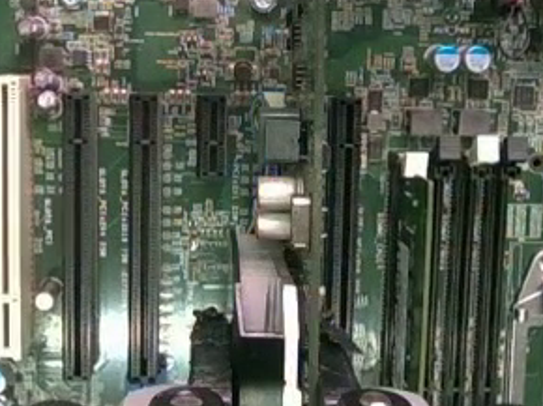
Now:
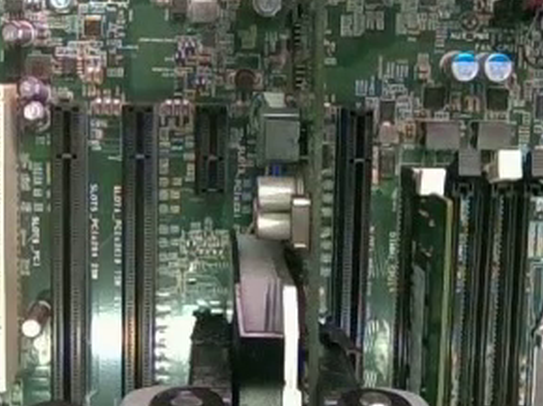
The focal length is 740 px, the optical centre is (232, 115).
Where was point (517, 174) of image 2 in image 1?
[495, 158]
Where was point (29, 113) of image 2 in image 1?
[42, 101]
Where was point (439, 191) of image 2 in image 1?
[422, 173]
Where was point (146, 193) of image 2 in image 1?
[152, 176]
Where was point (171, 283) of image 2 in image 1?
[174, 260]
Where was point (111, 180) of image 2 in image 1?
[118, 164]
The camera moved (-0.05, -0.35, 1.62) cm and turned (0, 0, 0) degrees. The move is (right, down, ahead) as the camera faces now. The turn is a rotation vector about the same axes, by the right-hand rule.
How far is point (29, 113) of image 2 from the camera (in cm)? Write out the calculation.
Match in image 1: (42, 101)
Lens distortion: small
Without the rotation = (42, 101) rotated by (0, 0, 0) degrees = (42, 101)
Shift in x = 42 − 29 = 13 px
Pixels from centre = 42 − 232 = -190 px
Depth = (focal length × move right − pixels from centre × move ahead) ÷ shift = (740 × (-0.05) − (-190) × 1.62) ÷ 13 = (-37 − (-307.8)) ÷ 13 = 270.8 ÷ 13 = 20.8 cm
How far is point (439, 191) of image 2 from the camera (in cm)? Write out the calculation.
Match in image 1: (422, 173)
Lens distortion: small
Without the rotation = (422, 173) rotated by (0, 0, 0) degrees = (422, 173)
Shift in y = 173 − 191 = -18 px
Pixels from centre = 173 − 115 = 58 px
Depth = (focal length × move down − pixels from centre × move ahead) ÷ shift = (740 × (-0.35) − 58 × 1.62) ÷ (-18) = (-259 − 93.96) ÷ (-18) = -352.96 ÷ (-18) = 19.6 cm
